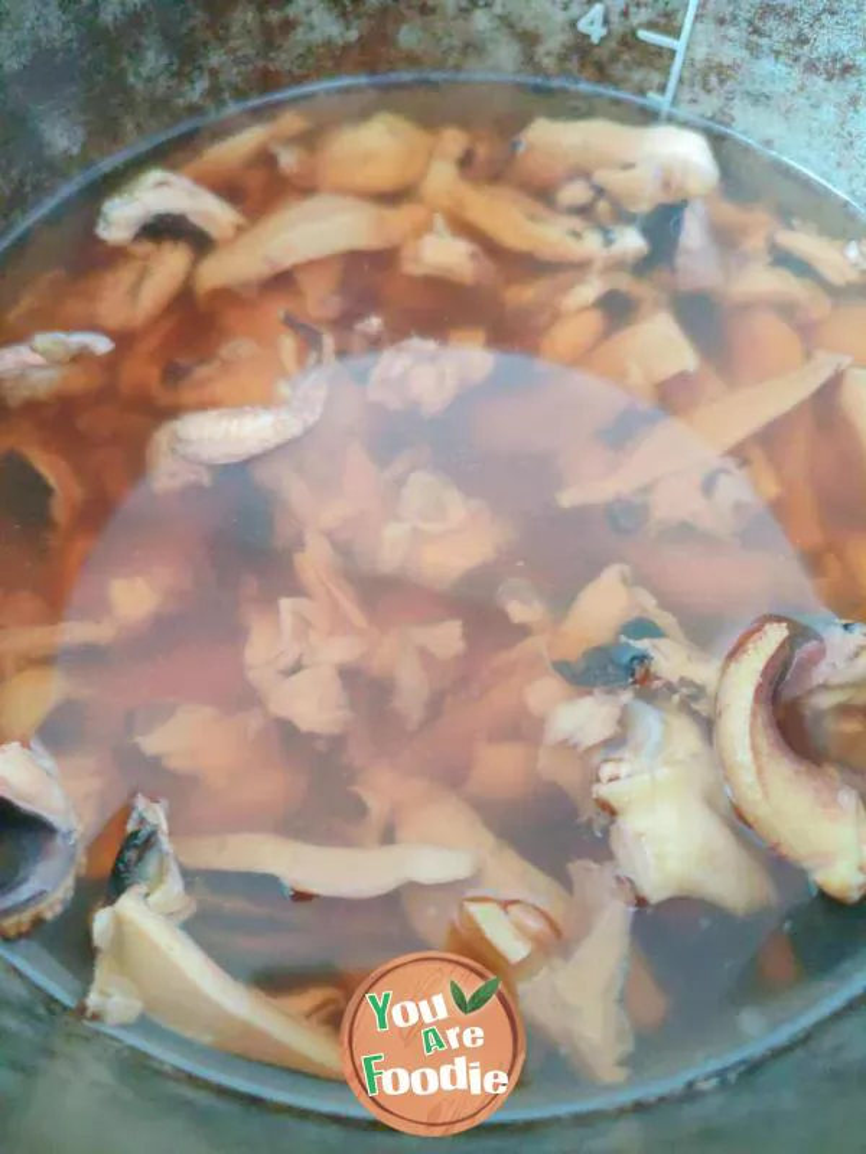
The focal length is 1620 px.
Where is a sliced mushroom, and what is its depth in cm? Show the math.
Location: (328, 863)
Edge pixels: (175, 848), (472, 871)
Size in pixels = √((472 - 175)² + (871 - 848)²) = 298 px
Physical size ≈ 6.3 cm
Distance from the camera = focal length · physical size / size in pixels = 1620 · 6.3 / 298 = 34.2 cm
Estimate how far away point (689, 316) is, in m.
0.407
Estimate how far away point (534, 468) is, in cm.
38.4
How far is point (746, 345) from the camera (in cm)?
40.2
